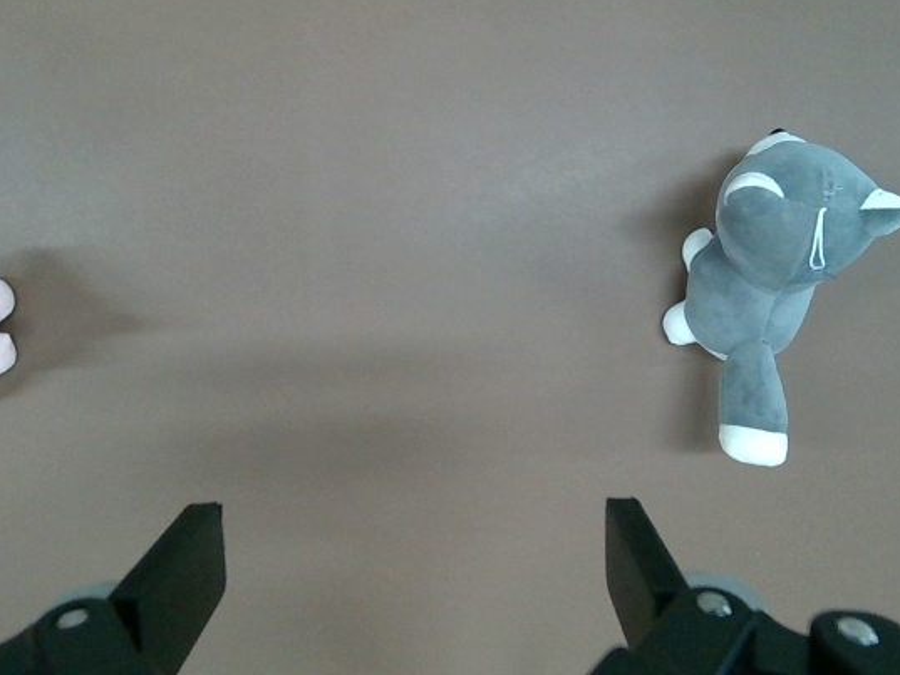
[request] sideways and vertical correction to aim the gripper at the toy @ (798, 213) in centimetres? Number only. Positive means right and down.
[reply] (26.3, -6.9)
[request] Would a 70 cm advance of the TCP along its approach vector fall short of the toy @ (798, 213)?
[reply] No.
